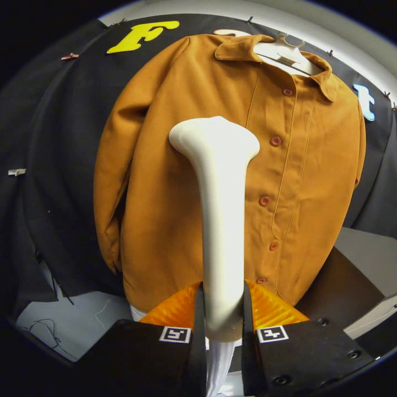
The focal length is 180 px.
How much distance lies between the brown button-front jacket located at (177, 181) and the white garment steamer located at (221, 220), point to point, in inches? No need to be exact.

5 inches

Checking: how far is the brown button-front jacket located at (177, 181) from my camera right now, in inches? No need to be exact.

9 inches

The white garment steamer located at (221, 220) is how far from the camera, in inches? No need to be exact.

5 inches

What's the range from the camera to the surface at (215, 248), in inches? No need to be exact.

5 inches

